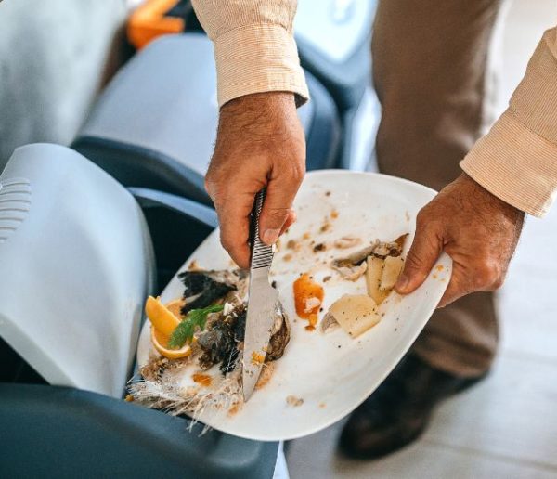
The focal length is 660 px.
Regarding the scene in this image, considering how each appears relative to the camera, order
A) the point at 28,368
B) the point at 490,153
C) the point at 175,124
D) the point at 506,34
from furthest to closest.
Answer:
the point at 506,34, the point at 175,124, the point at 28,368, the point at 490,153

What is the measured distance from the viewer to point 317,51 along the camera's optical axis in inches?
47.4

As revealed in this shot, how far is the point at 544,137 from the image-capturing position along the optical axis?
64 cm

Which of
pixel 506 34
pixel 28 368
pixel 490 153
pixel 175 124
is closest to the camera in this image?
pixel 490 153

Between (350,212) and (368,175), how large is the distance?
5cm

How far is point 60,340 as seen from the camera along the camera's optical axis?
0.63 m

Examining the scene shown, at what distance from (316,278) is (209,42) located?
53 centimetres

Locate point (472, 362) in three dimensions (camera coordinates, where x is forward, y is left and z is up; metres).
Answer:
(1.12, -0.33, -0.21)

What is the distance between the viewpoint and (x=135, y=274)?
808 mm

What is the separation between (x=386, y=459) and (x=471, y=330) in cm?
26

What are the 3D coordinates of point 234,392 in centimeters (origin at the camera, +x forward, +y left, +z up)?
(66, 4, -15)

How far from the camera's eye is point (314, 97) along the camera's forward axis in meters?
1.12

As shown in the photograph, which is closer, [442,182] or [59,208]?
[59,208]

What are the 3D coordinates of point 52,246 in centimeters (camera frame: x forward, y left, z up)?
(67, 23, -1)

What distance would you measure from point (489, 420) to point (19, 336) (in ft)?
2.51

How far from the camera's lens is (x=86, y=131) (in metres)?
1.00

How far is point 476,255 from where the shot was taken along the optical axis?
0.65m

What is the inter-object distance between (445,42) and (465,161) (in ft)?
1.14

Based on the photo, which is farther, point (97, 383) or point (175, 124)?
point (175, 124)

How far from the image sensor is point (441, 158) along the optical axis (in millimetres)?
1022

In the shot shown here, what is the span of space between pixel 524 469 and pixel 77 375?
2.32 ft

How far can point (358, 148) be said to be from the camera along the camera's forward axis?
4.89 ft

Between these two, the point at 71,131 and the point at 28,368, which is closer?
the point at 28,368
